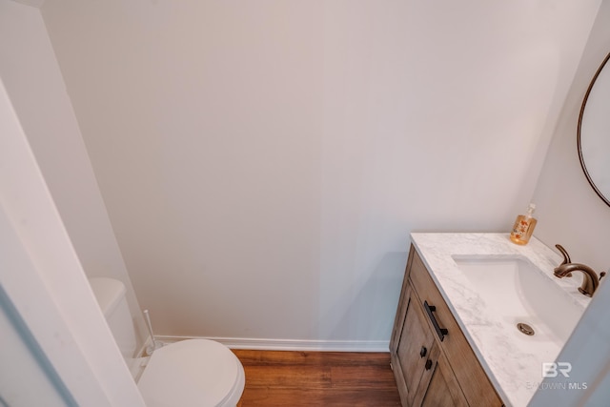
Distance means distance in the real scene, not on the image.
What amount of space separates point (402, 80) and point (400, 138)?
0.24 metres

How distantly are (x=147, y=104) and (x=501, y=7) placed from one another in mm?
1432

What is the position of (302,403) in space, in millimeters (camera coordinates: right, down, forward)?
(-13, 1078, 1465)

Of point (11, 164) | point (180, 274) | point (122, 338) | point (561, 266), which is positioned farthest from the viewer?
point (180, 274)

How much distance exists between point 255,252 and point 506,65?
4.54 feet

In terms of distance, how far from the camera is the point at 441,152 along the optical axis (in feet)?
4.02

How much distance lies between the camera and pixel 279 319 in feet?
5.40

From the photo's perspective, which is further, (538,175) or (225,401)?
(538,175)

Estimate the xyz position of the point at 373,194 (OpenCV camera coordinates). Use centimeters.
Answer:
(33, -4, 131)

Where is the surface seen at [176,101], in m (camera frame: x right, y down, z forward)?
(-0.54, -0.43, 1.14)

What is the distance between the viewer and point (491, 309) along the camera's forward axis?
0.92 metres

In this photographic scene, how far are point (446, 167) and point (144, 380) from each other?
5.23 ft

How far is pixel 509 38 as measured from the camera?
1045 millimetres

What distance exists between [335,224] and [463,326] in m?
0.68

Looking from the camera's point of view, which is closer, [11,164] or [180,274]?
[11,164]

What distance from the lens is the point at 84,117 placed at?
117 centimetres

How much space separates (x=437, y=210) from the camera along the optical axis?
52.7 inches

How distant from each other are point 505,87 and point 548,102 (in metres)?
0.21

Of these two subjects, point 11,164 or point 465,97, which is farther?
point 465,97

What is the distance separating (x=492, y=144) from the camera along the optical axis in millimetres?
1210

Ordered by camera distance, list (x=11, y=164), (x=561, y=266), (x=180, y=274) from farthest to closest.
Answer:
(x=180, y=274) > (x=561, y=266) > (x=11, y=164)

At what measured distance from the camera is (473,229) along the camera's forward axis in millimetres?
1385

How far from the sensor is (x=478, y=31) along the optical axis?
104 centimetres
